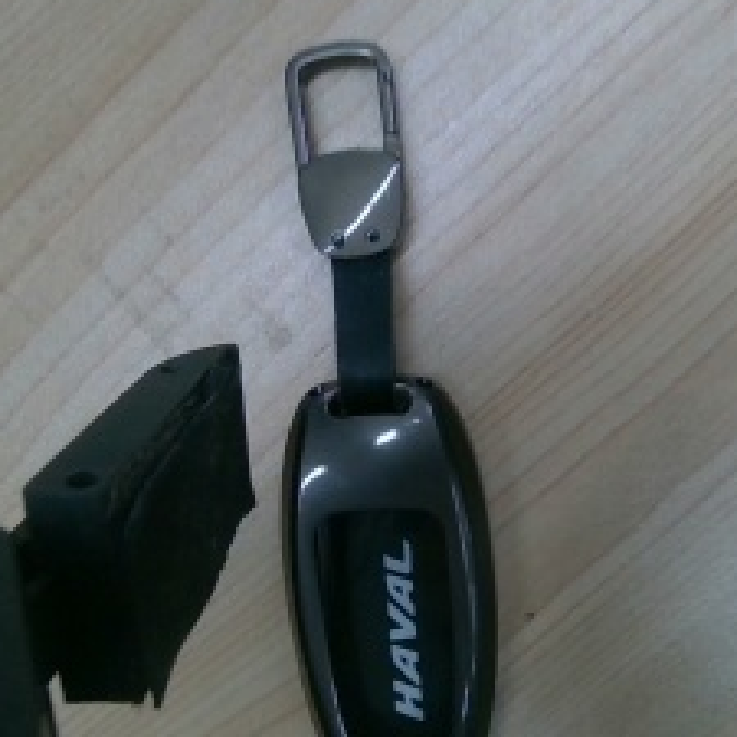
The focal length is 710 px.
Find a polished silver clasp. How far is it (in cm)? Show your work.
Location: (348, 178)
Endpoints: (335, 43), (359, 258)
Span in pixels = sqrt((359 - 335)^2 + (258 - 43)^2) = 216 px
Physical span: about 4.4 cm
Depth = focal length * physical span / span in pixels = 710 * 4.4 / 216 = 14.5 cm
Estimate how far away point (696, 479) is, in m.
0.148
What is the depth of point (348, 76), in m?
0.144
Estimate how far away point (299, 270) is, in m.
0.149
